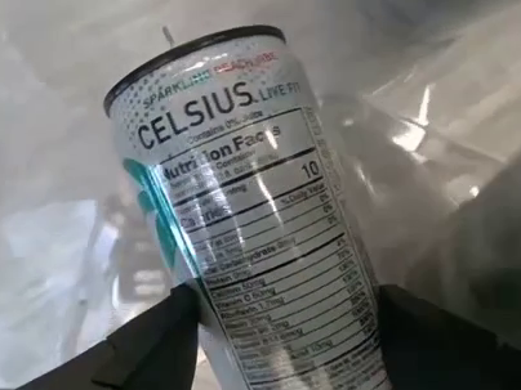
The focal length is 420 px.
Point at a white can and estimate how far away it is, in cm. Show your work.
Pixel: (252, 245)
Edge pixels: (193, 289), (351, 235)
Apparent size = √((351 − 193)² + (289 − 235)²) = 167 px
Physical size ≈ 3.8 cm
Distance = focal length × physical size / apparent size = 420 × 3.8 / 167 = 9.6 cm
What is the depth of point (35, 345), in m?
0.154
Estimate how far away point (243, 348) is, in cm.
9.4
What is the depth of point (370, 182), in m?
0.146
